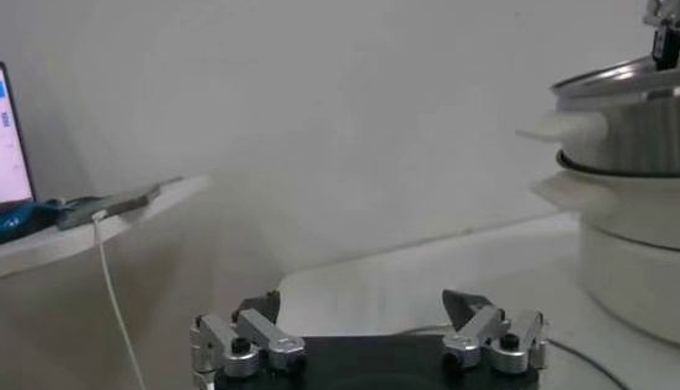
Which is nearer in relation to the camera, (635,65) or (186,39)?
(635,65)

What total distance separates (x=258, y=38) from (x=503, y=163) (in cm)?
44.0

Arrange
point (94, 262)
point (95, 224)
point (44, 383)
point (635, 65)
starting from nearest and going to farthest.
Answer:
point (95, 224), point (635, 65), point (94, 262), point (44, 383)

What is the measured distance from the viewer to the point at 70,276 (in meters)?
0.787

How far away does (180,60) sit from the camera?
2.220 feet

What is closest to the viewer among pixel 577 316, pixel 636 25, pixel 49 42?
pixel 577 316

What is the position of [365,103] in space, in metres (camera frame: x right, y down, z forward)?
(0.041, -0.146, 0.657)

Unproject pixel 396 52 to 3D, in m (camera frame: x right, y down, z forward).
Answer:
(0.087, -0.221, 0.636)

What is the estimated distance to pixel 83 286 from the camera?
789 mm

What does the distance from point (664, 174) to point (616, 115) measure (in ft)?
0.174

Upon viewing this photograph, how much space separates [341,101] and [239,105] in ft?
0.562

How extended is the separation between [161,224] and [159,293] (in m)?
0.139

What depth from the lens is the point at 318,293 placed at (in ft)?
1.965

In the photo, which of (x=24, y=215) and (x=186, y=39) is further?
(x=186, y=39)

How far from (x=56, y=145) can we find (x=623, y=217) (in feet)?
2.811

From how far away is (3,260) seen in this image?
31.3 cm

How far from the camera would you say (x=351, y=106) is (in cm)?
66.0

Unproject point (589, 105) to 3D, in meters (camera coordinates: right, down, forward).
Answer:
(0.199, -0.072, 0.324)

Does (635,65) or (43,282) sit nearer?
(635,65)

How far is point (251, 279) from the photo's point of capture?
74.3 centimetres

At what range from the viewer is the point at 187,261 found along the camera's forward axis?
74.9cm

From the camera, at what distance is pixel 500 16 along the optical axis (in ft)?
1.998

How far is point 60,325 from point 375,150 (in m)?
0.729
